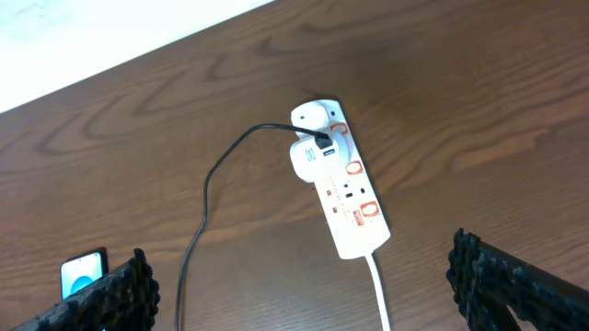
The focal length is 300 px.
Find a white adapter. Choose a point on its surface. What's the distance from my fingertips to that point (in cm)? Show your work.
Where the fingertips would meet: pixel (291, 273), depth ≈ 9.5 cm
White adapter: pixel (304, 160), depth ≈ 35.5 cm
Forward = object depth - fingertip depth = 35.5 - 9.5 = 26.0 cm
Right of the fingertips ≈ 1.5 cm
Down from the fingertips ≈ -3.9 cm
Straight-line distance = √(forward² + right² + down²) = √(26.0² + 1.5² + (-3.9)²) = 26.3 cm
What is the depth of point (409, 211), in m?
0.369
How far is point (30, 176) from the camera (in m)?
0.507
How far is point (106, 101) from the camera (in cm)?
51.2
